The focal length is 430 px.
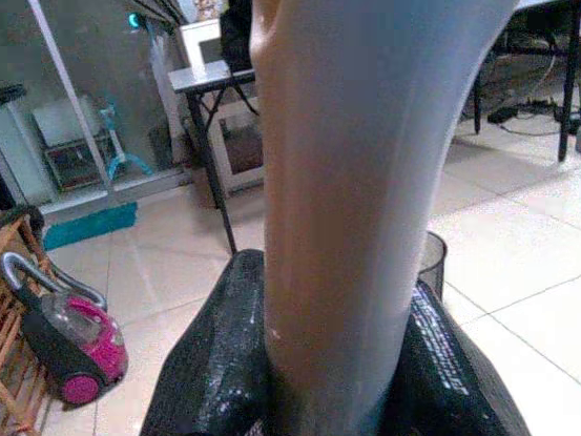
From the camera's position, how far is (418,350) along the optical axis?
0.06m

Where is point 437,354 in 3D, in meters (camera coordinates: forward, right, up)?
(0.061, 0.021, -0.020)

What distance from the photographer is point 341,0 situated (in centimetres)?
4.4

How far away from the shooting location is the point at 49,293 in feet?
3.65

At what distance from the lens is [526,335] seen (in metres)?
1.02

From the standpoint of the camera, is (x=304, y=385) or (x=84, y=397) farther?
(x=84, y=397)

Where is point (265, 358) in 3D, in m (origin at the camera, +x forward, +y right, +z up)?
(0.062, -0.004, -0.021)

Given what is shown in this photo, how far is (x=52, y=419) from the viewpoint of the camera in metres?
1.04

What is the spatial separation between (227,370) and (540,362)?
3.600 ft

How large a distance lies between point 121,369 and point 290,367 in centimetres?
121.2

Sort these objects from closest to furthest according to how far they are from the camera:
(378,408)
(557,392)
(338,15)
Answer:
(338,15) < (378,408) < (557,392)

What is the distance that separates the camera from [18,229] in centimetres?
129.9

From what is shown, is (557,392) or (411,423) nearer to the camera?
(411,423)

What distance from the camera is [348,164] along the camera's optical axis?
0.165ft

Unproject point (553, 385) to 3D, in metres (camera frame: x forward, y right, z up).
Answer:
(0.900, 0.550, -0.351)

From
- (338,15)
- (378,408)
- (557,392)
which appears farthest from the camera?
(557,392)

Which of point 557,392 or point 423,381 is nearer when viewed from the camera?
point 423,381

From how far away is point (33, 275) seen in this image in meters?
1.11

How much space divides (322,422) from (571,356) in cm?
111.6

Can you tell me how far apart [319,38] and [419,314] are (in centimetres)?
4.4

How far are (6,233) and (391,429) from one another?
1.39 meters

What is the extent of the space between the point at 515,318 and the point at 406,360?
1.17m

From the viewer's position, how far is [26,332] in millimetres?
1022
